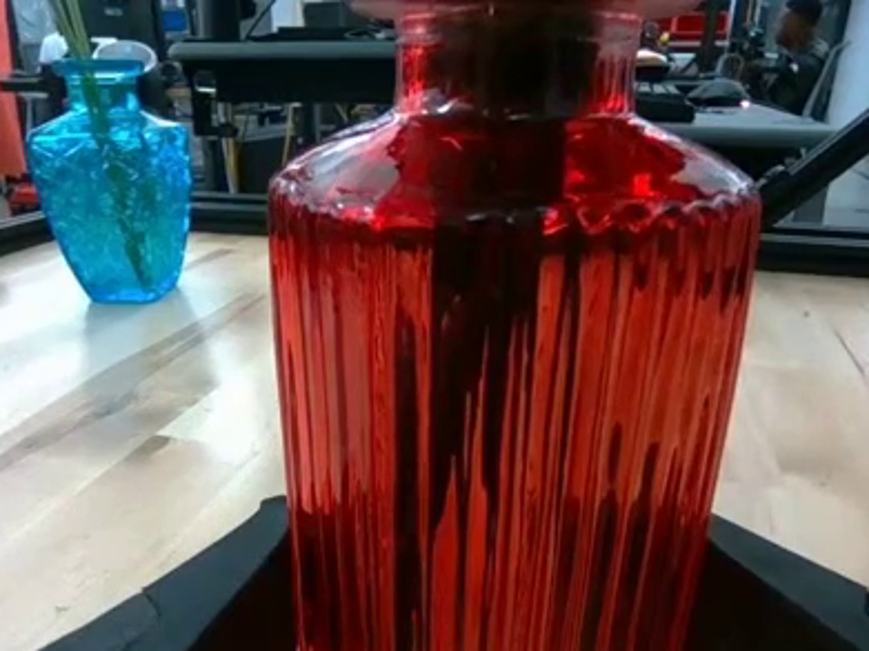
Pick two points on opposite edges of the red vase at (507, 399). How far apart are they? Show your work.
True size ≈ 4.8 cm
Edges: (281, 399), (732, 399)
Size in the image = 732 - 281 = 451 px
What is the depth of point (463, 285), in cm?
6.2
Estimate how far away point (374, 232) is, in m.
0.063
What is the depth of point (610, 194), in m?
0.063
